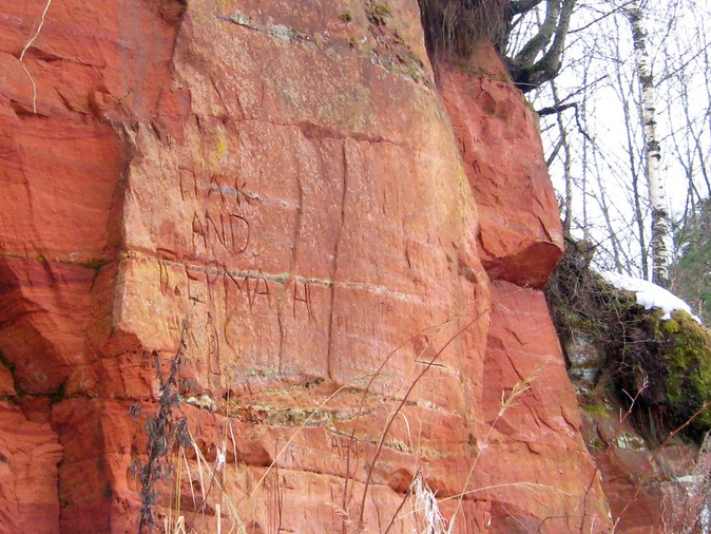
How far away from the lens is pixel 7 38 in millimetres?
5742

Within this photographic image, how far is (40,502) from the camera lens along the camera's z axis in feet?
17.5

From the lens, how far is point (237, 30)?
6553mm

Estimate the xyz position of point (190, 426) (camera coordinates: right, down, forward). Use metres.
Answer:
(-0.81, 0.79, 5.44)

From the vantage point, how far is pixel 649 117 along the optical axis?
13935 mm

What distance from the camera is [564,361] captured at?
9282mm

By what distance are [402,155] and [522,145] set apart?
2.28 m

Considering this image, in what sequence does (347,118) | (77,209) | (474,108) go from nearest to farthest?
(77,209)
(347,118)
(474,108)

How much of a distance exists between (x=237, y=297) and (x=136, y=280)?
65 centimetres

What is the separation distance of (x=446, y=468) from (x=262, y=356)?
4.94ft

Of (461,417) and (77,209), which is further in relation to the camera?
(461,417)

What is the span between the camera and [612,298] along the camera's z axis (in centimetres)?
976

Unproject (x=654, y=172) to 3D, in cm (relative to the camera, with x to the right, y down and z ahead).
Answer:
(358, -114, 1379)

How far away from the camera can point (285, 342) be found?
240 inches

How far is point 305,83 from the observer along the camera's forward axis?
6.72 m

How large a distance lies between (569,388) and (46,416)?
180 inches

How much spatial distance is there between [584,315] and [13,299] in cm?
562

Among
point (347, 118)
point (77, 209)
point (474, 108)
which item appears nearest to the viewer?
point (77, 209)

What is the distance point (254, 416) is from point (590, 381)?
4.44 m

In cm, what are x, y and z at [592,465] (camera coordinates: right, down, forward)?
(167, 141, 815)

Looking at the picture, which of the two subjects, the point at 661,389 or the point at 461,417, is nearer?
the point at 461,417

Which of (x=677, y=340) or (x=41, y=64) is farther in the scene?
(x=677, y=340)

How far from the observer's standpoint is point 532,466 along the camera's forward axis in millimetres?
8163
